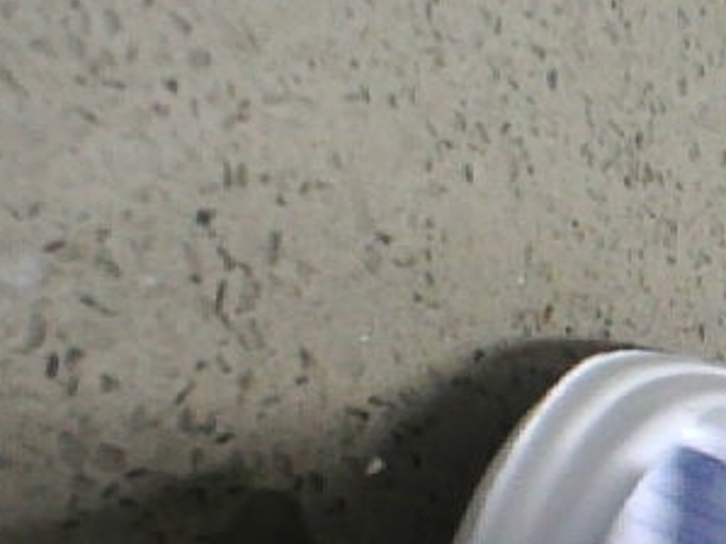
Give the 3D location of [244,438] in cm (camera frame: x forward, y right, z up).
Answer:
(13.2, -1.3, -1.8)

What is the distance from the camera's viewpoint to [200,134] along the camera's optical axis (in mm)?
136

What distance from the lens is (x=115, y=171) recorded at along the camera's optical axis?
0.13 m

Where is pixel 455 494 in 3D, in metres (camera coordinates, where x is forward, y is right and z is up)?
(0.149, 0.011, -0.028)

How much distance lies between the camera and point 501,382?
157 mm

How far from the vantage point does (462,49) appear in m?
0.16

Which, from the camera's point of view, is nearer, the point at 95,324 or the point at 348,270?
the point at 95,324

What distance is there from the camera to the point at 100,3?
0.433 ft

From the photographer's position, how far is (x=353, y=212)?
147mm

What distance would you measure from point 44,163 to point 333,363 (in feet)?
0.13

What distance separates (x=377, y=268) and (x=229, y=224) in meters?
0.02

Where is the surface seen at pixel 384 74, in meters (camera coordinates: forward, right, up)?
(0.154, 0.003, 0.025)

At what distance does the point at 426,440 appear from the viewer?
147 mm

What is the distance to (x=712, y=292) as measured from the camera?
18.9 centimetres

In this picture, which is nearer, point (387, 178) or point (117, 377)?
point (117, 377)

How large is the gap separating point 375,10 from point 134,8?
0.111ft

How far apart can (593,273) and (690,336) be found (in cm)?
2.4

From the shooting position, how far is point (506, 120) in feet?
0.55

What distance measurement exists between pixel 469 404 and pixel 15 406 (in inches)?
2.26

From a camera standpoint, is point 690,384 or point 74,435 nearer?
point 74,435

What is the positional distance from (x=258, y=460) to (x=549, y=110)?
0.231 ft
